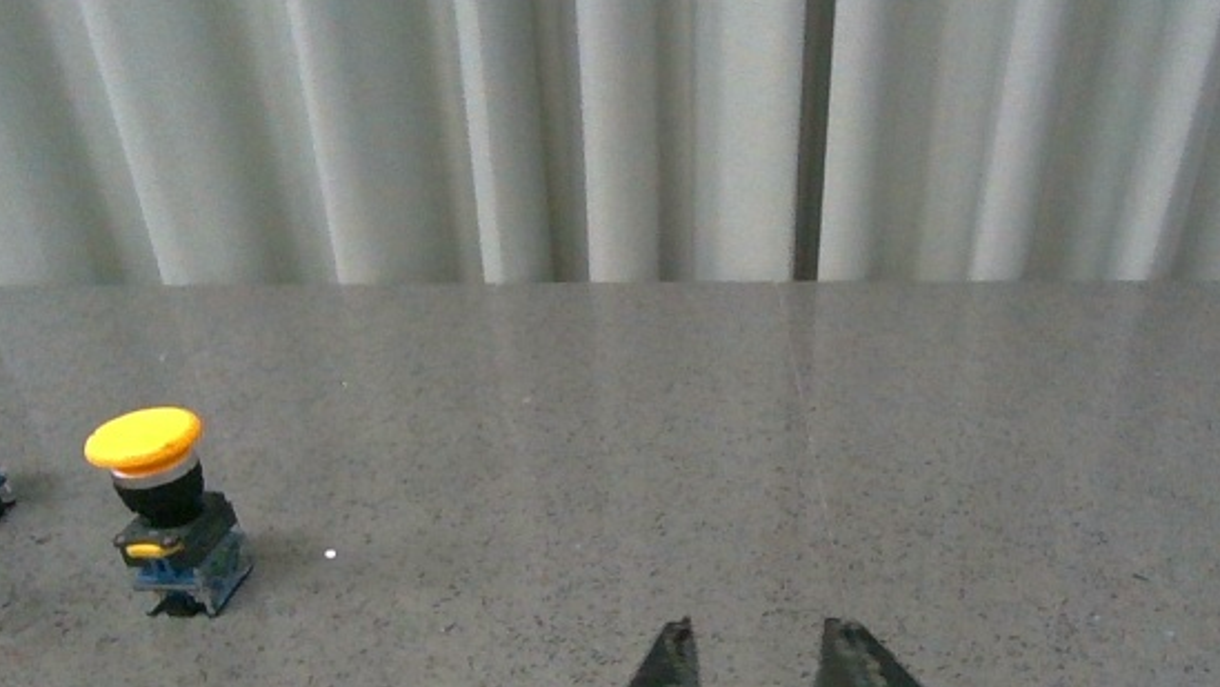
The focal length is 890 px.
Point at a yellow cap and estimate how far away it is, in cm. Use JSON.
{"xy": [150, 439], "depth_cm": 31.4}
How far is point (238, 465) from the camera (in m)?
0.445
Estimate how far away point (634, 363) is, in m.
0.544
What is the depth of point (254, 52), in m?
0.646
